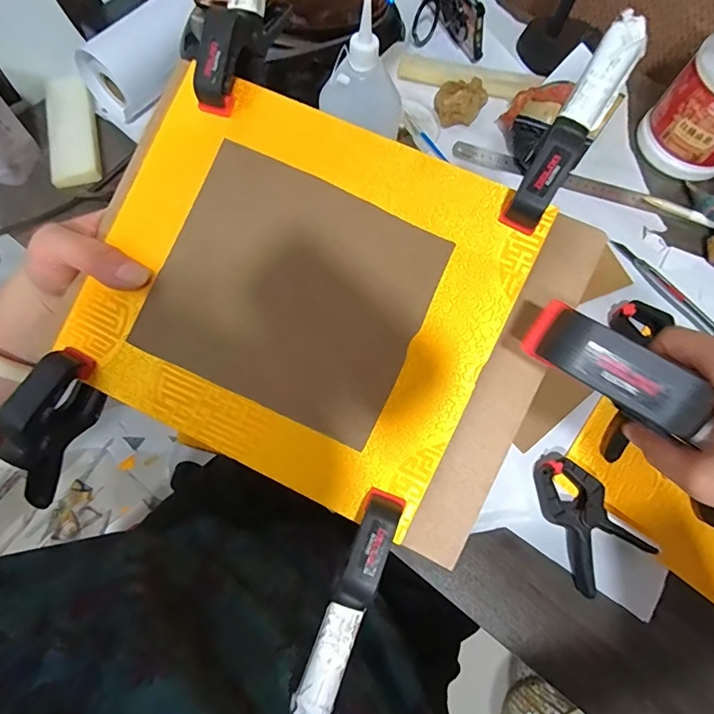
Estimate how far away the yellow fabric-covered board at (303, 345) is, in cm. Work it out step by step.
Endpoints: (113, 200), (532, 404)
Real span ≈ 27.2 cm
Apparent span = √((532 − 113)² + (404 − 200)²) = 466 px
Focal length ≈ 430 px
Distance from the camera = focal length × real span / apparent span = 430 × 27.2 / 466 = 25.1 cm
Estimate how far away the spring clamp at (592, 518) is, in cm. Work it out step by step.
Endpoints: (535, 463), (657, 554)
Real span ≈ 13.3 cm
Apparent span = √((657 − 535)² + (554 − 463)²) = 152 px
Distance from the camera = focal length × real span / apparent span = 430 × 13.3 / 152 = 37.6 cm
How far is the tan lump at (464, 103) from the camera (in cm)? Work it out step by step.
Endpoints: (433, 99), (488, 99)
Real span ≈ 6.7 cm
Apparent span = 488 − 433 = 55 px
Distance from the camera = focal length × real span / apparent span = 430 × 6.7 / 55 = 52.4 cm
